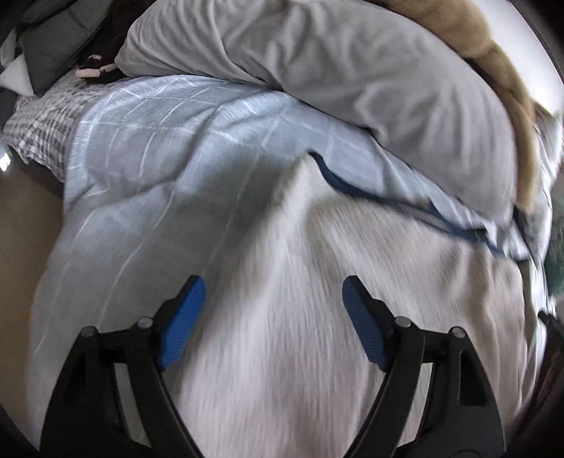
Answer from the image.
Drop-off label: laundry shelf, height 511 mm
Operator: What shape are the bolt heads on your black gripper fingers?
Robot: The bolt heads are round.
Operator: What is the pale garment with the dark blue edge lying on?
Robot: It is lying on a bluish-grey bedcover.
Operator: how far away is the spot at x=353, y=70 from the camera in this shot
Answer in mm. No need to be exact. Return JSON.
Robot: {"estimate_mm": 234}
Operator: Is the light blue bedcover at x=159, y=148 in excess of 120 mm from the lens? Return JSON.
Robot: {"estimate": true}
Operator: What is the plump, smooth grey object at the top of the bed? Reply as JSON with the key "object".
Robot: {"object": "pillow"}
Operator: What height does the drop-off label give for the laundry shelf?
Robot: 511 mm
